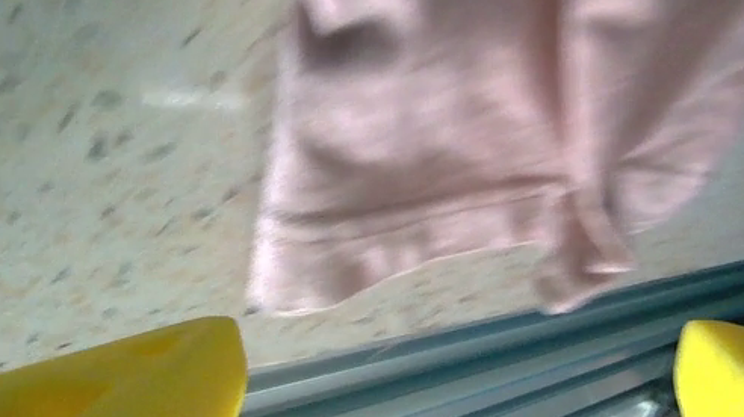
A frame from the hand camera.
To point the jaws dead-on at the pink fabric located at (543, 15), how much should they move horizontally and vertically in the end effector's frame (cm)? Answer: It's 2.3 cm right and 2.8 cm up in the gripper's frame.
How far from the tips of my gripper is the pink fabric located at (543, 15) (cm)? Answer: 9.8 cm from the fingertips.
